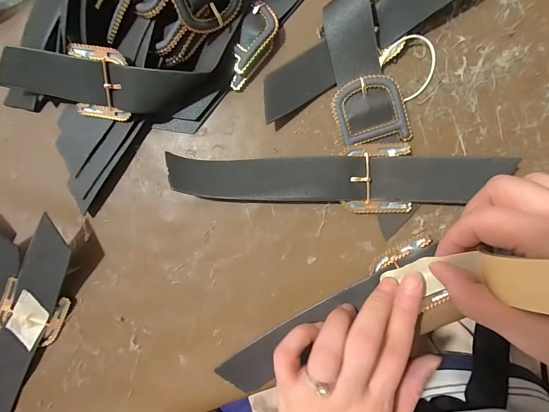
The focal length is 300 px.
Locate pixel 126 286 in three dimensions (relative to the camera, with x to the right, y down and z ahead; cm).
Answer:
(-11.7, 6.3, 24.1)

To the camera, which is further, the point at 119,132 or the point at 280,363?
the point at 119,132

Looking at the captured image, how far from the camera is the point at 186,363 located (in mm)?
234

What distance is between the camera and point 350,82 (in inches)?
8.26

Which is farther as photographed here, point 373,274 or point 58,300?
point 58,300

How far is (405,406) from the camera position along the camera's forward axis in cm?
20.6

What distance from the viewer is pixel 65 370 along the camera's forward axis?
9.71 inches

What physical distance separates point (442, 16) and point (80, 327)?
0.36 m

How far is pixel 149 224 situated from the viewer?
0.780 ft

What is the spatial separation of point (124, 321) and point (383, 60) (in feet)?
0.90

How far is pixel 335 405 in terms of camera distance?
184 mm

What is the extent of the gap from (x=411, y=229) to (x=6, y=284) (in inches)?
11.95

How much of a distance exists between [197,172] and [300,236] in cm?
8.9

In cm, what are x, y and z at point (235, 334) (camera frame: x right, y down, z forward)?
(-2.9, 9.7, 23.0)

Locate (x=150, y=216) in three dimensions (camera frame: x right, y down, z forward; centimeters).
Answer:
(-9.7, 0.8, 23.8)

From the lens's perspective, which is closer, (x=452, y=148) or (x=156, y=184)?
(x=452, y=148)

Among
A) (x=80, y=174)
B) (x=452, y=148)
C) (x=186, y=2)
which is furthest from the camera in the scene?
(x=80, y=174)

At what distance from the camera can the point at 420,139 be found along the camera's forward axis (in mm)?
211

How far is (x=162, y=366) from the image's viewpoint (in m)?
0.24

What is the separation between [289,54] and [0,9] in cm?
24.3

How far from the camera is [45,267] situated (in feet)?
0.73

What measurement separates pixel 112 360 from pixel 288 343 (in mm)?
147

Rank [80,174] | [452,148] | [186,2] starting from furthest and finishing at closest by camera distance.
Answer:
1. [80,174]
2. [452,148]
3. [186,2]
